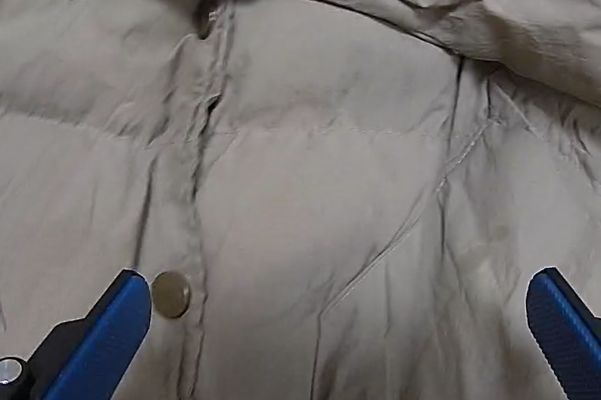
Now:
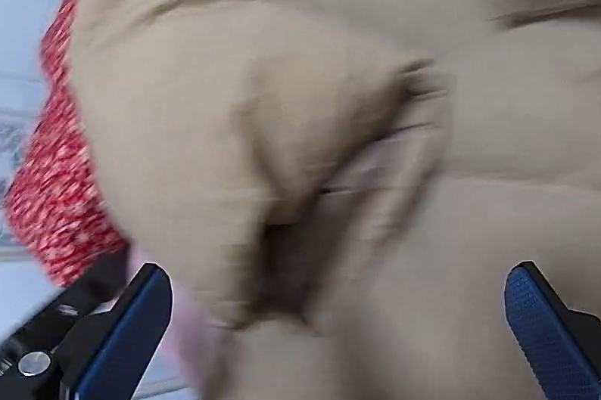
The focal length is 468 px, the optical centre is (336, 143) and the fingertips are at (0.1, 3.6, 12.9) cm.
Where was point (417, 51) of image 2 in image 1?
[6, 4]
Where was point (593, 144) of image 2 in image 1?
[111, 89]
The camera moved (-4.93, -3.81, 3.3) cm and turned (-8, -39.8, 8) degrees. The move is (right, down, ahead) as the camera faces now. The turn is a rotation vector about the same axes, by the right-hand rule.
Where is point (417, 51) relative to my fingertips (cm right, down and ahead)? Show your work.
Same point in image 1: (6, 4)
Lens distortion: too large to triangulate
Depth by eye ≈ 17.0 cm
Right of the camera = (x − centre x) × depth ÷ focal length = (417 − 336) × 17.0 ÷ 468 = 2.9 cm
Down from the camera = (y − centre y) × depth ÷ focal length = (51 − 143) × 17.0 ÷ 468 = -3.3 cm
Offset = (right, down, depth) − fingertips = (2.9, -3.3, 17.0) − (0.1, 3.6, 12.9) = (2.8, -6.9, 4.1) cm
Between the fingers? no
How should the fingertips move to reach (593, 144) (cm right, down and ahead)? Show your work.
Same point in image 1: (111, 89)
Lens distortion: too large to triangulate
Depth by eye ≈ 12.9 cm
Right of the camera ≈ 7.9 cm
Down from the camera ≈ 0.1 cm
Offset = (right, down, depth) − fingertips = (7.9, 0.1, 12.9) − (0.1, 3.6, 12.9) = (7.8, -3.5, 0.0) cm
Between the fingers? no
